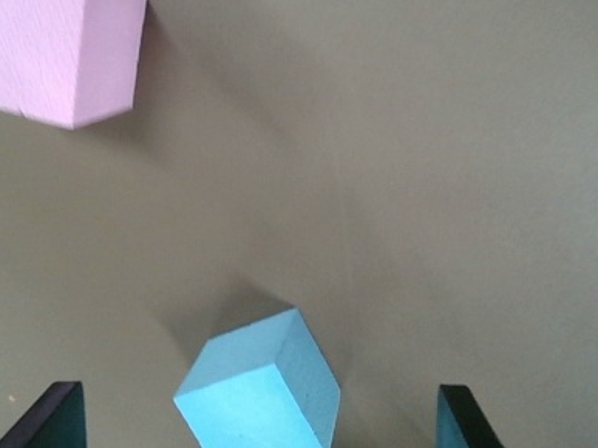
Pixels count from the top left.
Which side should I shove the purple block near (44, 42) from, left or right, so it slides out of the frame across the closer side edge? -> right
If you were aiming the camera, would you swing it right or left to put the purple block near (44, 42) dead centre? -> left
